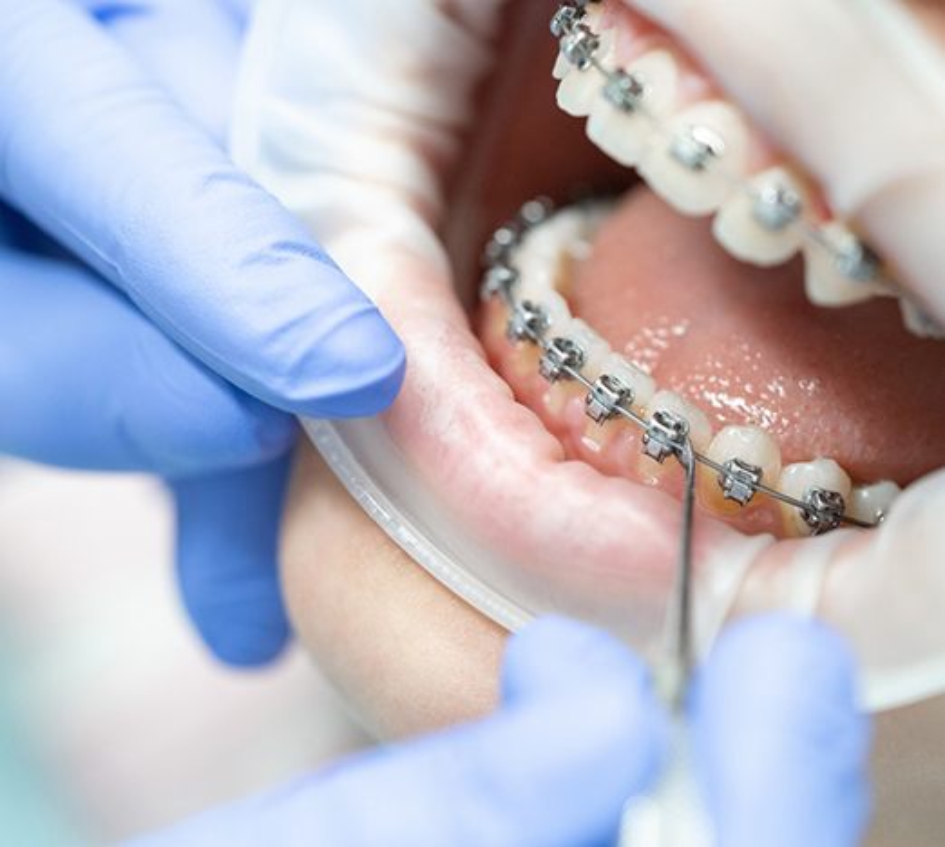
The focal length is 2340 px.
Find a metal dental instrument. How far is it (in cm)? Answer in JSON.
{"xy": [683, 590], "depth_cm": 23.3}
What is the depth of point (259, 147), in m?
0.282
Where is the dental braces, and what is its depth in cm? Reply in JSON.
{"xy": [620, 395], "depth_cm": 27.0}
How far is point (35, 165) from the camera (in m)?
0.274
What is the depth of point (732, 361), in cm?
28.3
